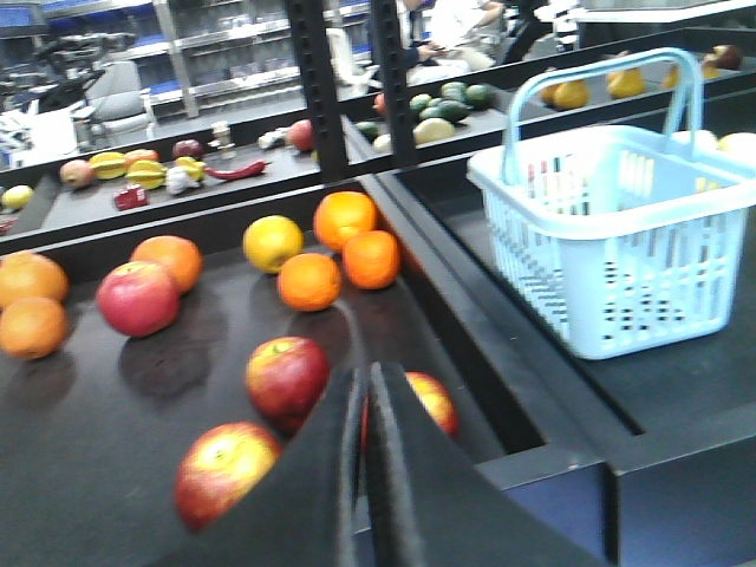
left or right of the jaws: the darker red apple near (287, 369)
Left, judging by the image.
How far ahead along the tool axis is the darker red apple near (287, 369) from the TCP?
I'd say 328 mm.
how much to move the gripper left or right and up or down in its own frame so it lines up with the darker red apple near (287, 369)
Shift 59 mm to the left and 198 mm down.
